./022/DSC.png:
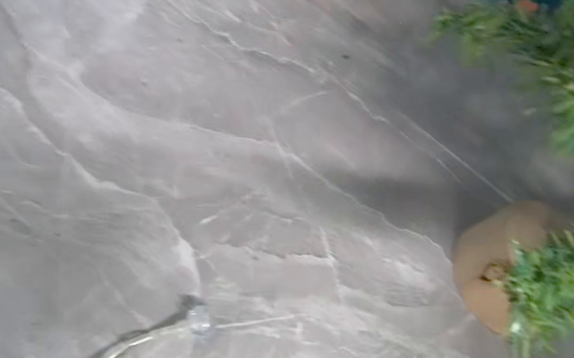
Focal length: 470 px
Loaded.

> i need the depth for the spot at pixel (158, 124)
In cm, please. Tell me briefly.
Approximately 30.7 centimeters.
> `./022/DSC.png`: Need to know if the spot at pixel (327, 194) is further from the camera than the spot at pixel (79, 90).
Yes
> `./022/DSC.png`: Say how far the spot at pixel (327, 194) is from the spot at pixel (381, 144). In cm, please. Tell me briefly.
About 7.6 centimeters, straight-line.
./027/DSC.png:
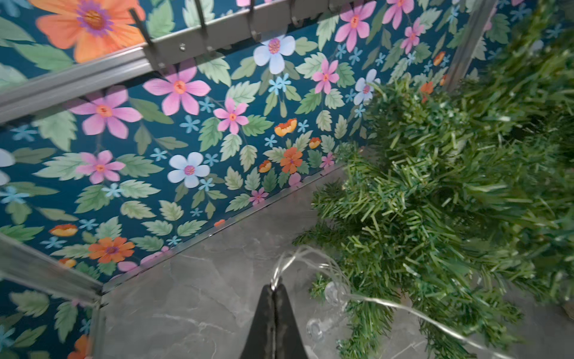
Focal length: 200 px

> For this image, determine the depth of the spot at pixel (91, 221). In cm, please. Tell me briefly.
About 42.3 centimeters from the camera.
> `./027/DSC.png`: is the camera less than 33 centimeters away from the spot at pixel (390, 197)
Yes
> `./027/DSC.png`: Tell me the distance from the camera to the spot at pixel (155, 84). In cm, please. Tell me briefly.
About 34.0 centimeters from the camera.
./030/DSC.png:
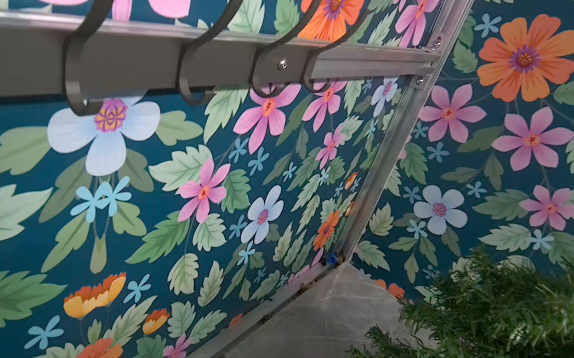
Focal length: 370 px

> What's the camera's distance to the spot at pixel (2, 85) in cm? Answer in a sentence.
It's roughly 14.9 centimeters from the lens.
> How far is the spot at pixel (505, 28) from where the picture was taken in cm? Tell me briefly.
Looks like 66.2 centimeters.
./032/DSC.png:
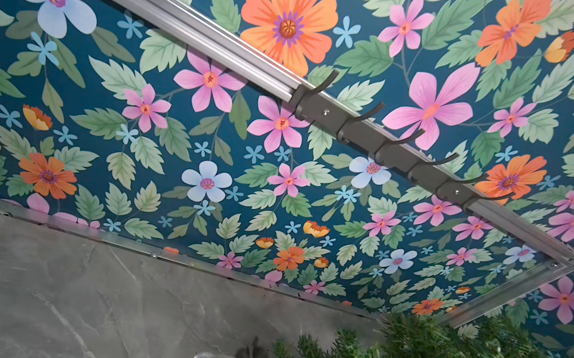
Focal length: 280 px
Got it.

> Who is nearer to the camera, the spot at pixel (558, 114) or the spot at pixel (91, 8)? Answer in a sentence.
I'd say the spot at pixel (91, 8).
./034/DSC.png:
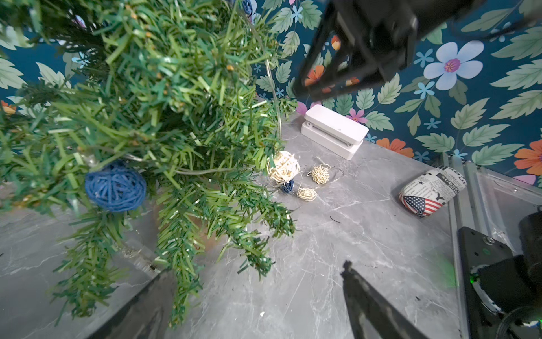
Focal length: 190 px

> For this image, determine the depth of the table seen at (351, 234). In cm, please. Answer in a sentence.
The table seen at (351, 234) sits about 32.8 centimeters away.
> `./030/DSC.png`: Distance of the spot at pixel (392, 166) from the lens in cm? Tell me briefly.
78.3 centimeters, roughly.
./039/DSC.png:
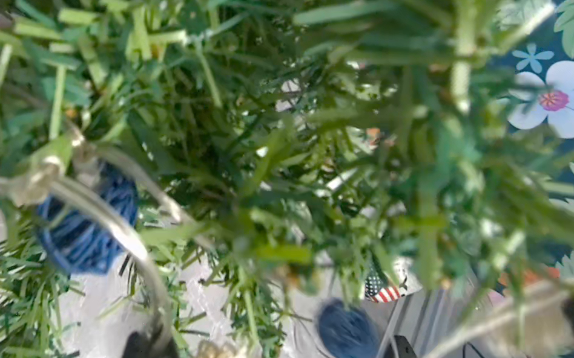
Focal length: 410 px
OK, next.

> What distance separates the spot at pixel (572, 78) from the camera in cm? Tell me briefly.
Estimated at 54.4 centimeters.
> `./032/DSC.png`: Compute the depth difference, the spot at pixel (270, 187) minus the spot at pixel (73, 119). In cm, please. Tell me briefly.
13.0 centimeters, approximately.
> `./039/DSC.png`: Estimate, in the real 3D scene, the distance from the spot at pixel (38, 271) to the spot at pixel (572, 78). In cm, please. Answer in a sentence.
I get 57.5 centimeters.
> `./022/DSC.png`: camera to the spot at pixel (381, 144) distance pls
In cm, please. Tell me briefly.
Estimated at 39.1 centimeters.
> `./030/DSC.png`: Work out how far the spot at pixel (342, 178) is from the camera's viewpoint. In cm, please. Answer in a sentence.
The depth is 69.6 centimeters.
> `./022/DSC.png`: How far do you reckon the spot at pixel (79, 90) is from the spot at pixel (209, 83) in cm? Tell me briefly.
About 9.2 centimeters apart.
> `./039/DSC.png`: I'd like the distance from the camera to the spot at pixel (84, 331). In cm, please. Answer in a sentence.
Its depth is about 26.9 centimeters.
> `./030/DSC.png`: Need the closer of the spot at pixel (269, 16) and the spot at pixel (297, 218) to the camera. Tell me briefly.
Should be the spot at pixel (269, 16).
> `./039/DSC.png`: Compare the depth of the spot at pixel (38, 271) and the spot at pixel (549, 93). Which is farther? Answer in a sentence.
The spot at pixel (549, 93) is the farther one.
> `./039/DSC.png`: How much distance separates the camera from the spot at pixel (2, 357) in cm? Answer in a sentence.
That's 13.1 centimeters.
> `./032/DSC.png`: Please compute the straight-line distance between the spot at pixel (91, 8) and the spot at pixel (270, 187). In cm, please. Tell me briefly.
Approximately 34.9 centimeters.
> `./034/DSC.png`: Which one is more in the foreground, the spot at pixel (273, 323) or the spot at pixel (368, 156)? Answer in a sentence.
It's the spot at pixel (273, 323).
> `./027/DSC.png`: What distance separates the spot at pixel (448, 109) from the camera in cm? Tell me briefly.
12.9 centimeters, roughly.
